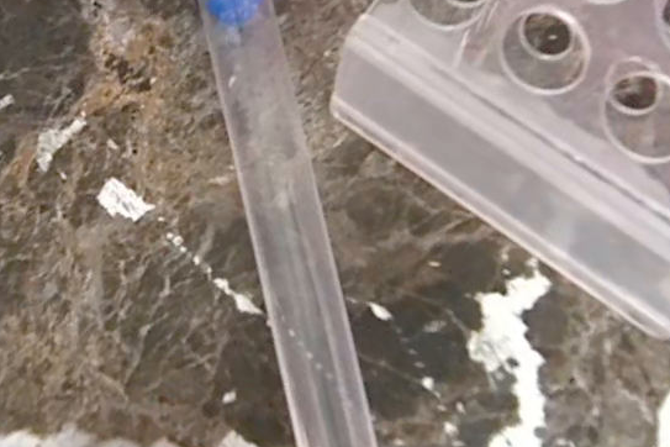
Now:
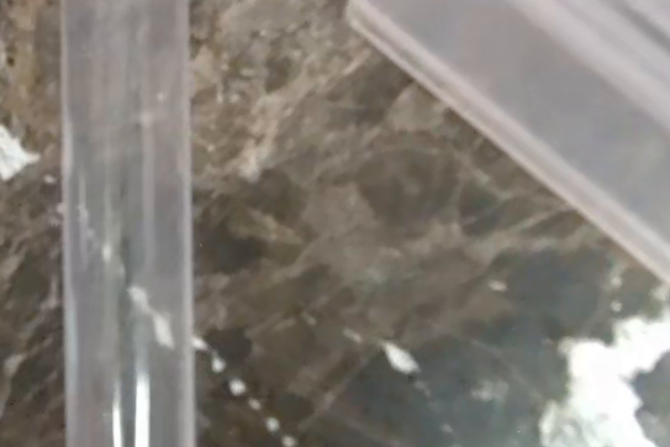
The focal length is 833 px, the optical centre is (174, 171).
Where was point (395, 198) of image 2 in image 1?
[369, 216]
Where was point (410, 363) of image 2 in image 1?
[386, 314]
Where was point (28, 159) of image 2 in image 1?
[148, 208]
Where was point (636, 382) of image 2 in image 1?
[522, 316]
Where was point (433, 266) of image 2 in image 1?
[395, 255]
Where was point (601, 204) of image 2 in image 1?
[491, 210]
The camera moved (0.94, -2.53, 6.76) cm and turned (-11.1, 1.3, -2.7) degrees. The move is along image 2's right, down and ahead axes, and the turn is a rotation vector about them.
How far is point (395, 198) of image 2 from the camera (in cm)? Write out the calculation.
Same point in image 1: (369, 216)
Lens distortion: small
Corrected for the turn = (369, 216) rotated by (11.1, -1.3, 2.7) degrees = (352, 63)
Parallax in y = 63 - 198 = -135 px
Pixels from centre = 63 - 171 = -108 px
Depth = (focal length * move down - pixels from centre * move ahead) / parallax = (833 * (-2.53) - (-108) * 6.76) / (-135) = (-2107.49 - (-730.08)) / (-135) = -1377.41 / (-135) = 10.2 cm
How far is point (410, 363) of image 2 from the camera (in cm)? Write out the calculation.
Same point in image 1: (386, 314)
Lens distortion: small, but non-square pixels can throw off triangulation
Estimated depth ~ 9.9 cm
